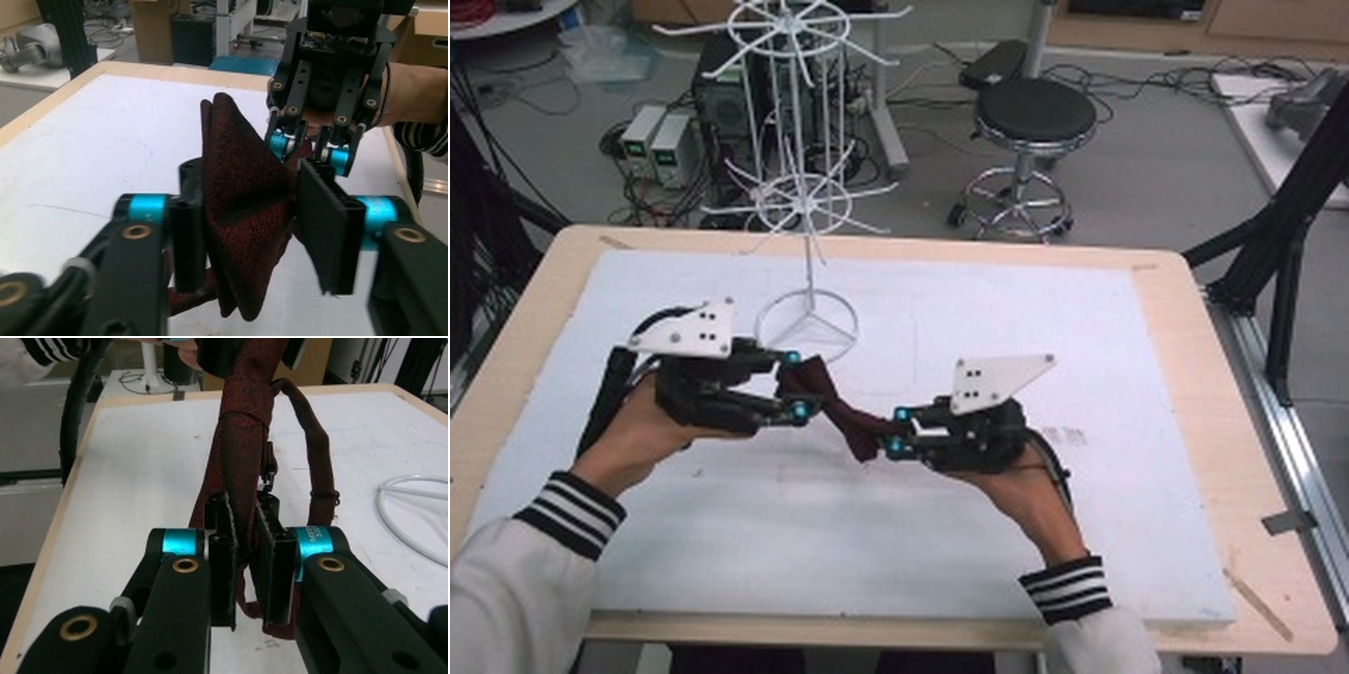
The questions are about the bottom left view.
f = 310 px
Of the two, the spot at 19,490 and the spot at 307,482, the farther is the spot at 19,490.
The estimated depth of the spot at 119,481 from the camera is 33.1 centimeters.
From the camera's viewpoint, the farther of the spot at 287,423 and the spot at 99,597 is the spot at 287,423.
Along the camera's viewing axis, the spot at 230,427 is 9.1 centimeters out.
